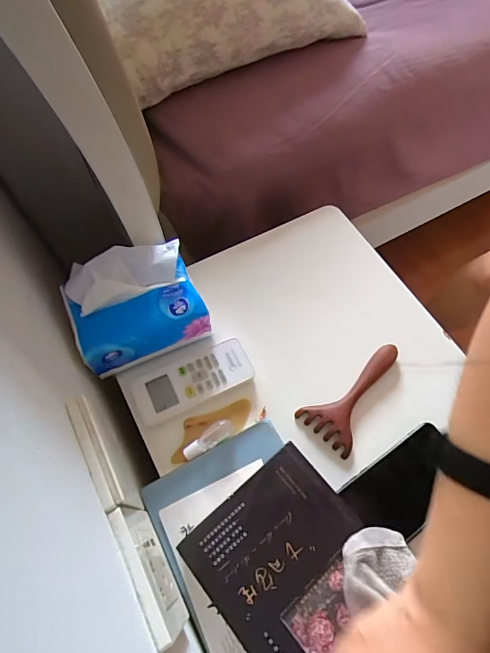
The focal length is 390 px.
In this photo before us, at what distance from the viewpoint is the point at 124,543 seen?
10.01 inches

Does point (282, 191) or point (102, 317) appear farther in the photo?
point (282, 191)

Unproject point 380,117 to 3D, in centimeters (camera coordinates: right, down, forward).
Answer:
(20.7, -31.9, 60.2)

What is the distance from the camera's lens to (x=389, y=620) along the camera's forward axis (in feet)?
0.886

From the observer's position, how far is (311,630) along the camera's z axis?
1.057ft

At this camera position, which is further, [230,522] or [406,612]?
[230,522]

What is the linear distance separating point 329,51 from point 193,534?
68.4cm

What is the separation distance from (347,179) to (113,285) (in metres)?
0.455

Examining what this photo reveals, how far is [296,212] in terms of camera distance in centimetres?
65.4

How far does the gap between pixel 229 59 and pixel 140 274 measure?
1.170 feet

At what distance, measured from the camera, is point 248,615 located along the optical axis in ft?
1.062

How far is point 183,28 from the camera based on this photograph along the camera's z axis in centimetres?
50.5

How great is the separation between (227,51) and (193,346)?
406mm

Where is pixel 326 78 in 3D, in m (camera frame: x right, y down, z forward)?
(0.120, -0.365, 0.580)

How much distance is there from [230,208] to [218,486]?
0.401 metres

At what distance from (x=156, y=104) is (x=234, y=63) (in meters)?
0.126

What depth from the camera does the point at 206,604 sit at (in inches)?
13.42

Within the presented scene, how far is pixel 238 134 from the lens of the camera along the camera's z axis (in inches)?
20.94

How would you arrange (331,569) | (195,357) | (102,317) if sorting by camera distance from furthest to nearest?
(195,357)
(102,317)
(331,569)

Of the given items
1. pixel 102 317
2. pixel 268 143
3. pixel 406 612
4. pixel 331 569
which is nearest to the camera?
pixel 406 612

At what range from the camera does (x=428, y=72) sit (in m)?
0.617

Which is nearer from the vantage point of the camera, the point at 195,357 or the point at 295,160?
the point at 195,357

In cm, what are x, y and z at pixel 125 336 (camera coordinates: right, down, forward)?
(-11.9, 1.0, 39.4)
